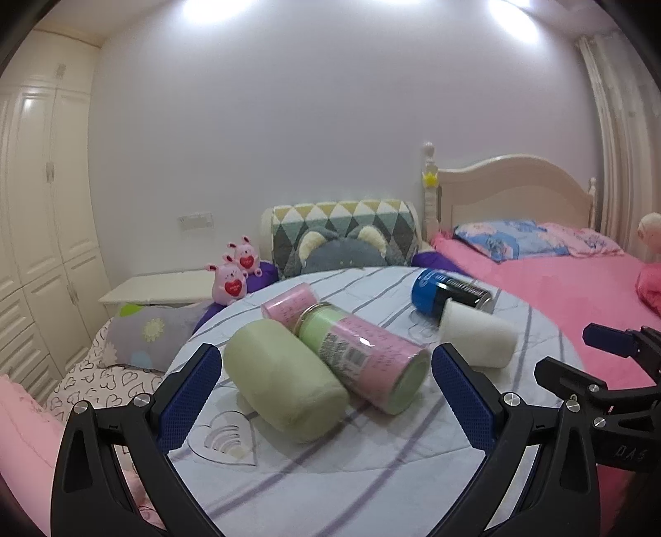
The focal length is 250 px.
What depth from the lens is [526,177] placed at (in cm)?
114.1

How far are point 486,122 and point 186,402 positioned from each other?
167.4cm

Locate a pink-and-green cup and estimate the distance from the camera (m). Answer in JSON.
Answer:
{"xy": [364, 357], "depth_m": 0.204}

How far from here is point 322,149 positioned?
3.826ft

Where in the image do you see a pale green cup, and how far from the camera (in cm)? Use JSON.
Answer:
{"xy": [285, 388], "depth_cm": 17.0}

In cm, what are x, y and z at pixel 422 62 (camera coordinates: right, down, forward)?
(52.6, -113.5, 96.4)

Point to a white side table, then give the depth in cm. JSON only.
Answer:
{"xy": [161, 287], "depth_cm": 120.5}

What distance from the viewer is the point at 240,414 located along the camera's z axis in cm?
20.6

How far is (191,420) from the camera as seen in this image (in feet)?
0.243

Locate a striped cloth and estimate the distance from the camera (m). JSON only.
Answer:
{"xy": [331, 475], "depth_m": 0.146}

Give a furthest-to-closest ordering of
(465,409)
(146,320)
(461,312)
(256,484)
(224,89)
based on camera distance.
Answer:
(224,89) > (146,320) > (461,312) > (256,484) > (465,409)

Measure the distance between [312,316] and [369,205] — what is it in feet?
3.324

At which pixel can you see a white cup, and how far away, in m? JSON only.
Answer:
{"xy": [475, 337], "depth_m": 0.219}

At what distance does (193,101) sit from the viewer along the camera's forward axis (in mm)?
1032

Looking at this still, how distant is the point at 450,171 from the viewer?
3.769ft

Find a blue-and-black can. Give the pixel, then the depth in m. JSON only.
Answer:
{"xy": [448, 291], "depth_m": 0.307}

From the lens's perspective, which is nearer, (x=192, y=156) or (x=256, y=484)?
(x=256, y=484)

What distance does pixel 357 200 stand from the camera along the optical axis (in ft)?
4.043

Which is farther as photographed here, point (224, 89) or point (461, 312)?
point (224, 89)

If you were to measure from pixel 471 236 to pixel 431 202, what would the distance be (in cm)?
28.3

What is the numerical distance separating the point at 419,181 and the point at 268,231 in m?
0.813

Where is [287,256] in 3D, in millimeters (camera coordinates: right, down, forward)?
(-167, -65, 1114)

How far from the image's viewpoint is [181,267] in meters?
1.392
